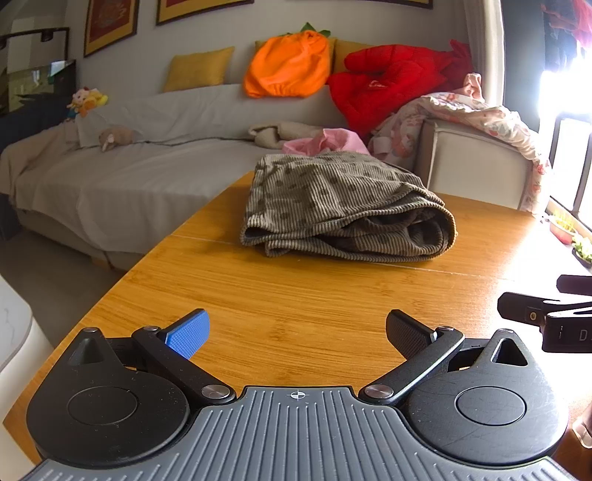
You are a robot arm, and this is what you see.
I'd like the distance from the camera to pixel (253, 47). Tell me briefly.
Relative to the camera, pixel (253, 47) sits at a depth of 45.5 in.

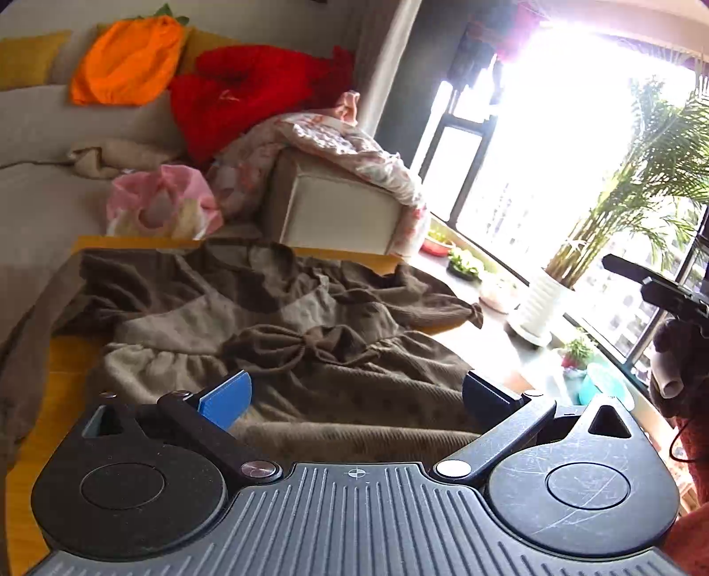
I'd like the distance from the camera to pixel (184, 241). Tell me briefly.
Relative to the camera, pixel (184, 241) sits at a depth of 17.3 in.

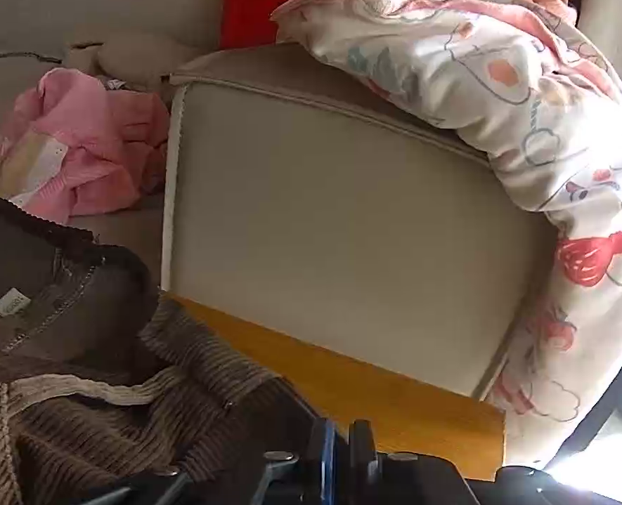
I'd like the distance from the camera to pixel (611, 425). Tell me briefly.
Relative to the camera, pixel (611, 425) sits at a depth of 40.1 in.

